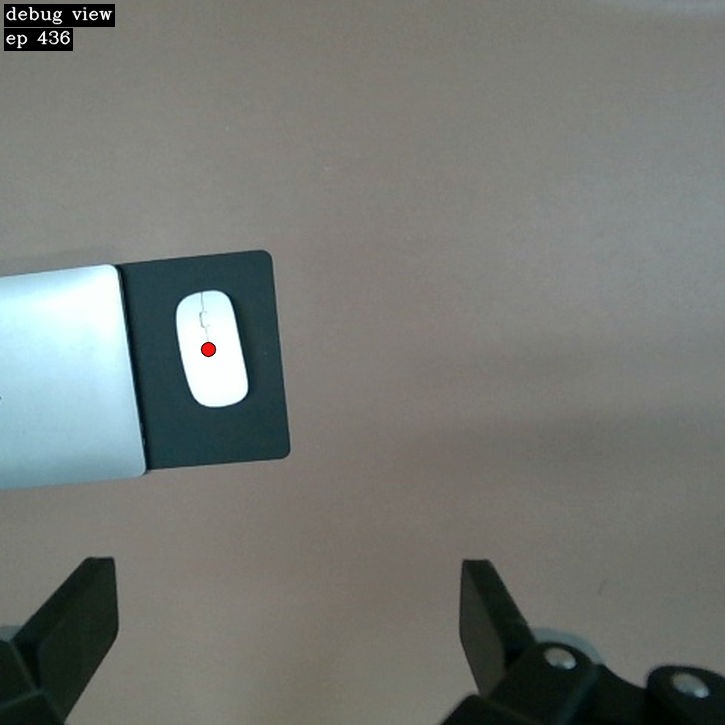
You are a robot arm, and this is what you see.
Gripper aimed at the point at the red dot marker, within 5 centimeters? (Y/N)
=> N
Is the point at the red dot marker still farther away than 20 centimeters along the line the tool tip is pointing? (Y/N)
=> Y
